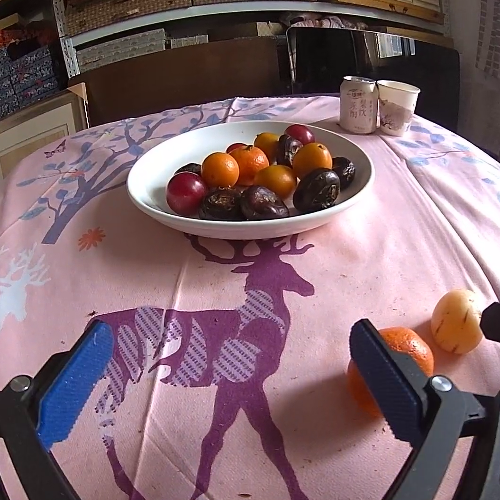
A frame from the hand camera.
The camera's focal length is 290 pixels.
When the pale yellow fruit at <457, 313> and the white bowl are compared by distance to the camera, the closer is the pale yellow fruit.
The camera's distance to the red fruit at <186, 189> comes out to 25 centimetres.
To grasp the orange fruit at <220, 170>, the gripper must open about 3 centimetres.
